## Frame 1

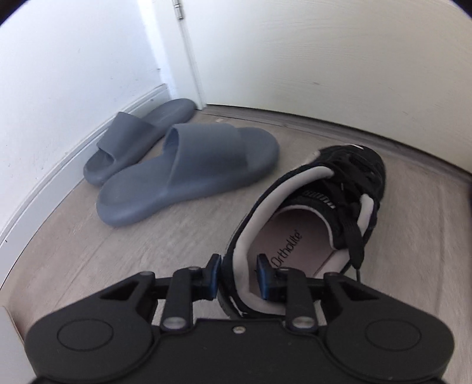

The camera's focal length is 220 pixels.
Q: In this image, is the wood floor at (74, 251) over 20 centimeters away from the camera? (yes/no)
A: yes
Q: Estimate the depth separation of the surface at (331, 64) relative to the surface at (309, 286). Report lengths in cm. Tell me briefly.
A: Around 16.1 centimeters deeper.
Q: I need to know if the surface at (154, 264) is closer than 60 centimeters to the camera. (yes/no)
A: yes
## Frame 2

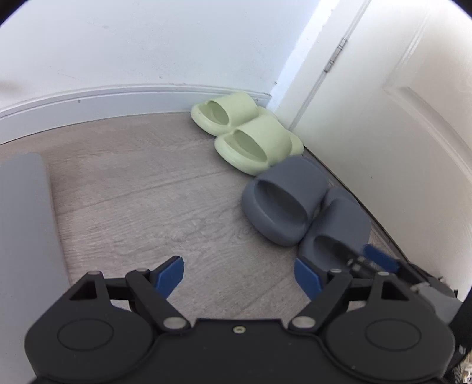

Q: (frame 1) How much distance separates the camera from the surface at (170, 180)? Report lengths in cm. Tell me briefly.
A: Approximately 24.3 centimeters.
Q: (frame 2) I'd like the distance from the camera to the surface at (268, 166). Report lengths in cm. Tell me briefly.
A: I'd estimate 38.7 centimeters.
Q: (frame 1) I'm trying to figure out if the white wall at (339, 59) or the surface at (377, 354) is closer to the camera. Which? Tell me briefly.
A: It's the surface at (377, 354).
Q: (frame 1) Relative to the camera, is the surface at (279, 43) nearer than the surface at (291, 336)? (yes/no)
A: no
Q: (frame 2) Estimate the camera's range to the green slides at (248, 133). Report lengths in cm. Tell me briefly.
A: Roughly 38.3 centimeters from the viewpoint.
